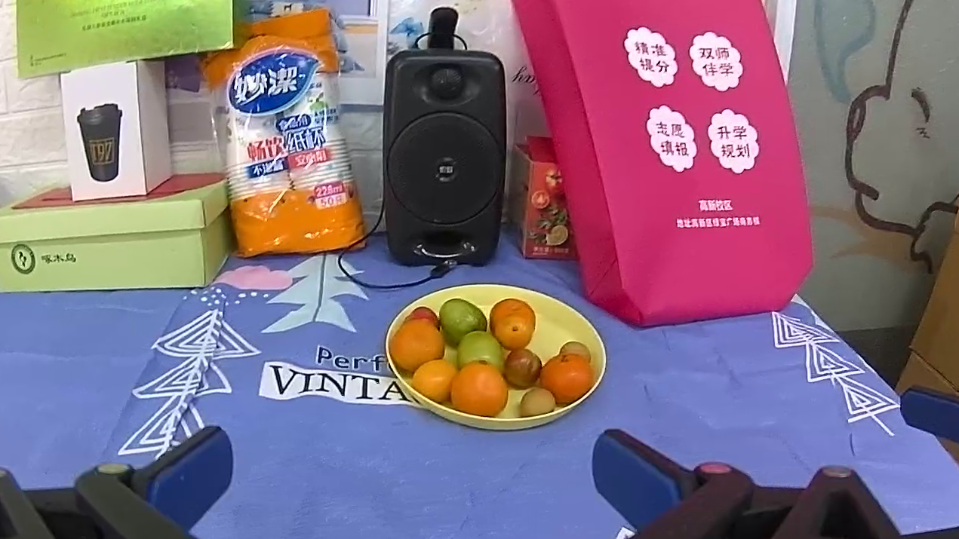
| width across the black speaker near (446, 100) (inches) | 4.9 |
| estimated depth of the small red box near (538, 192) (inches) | 23.6 |
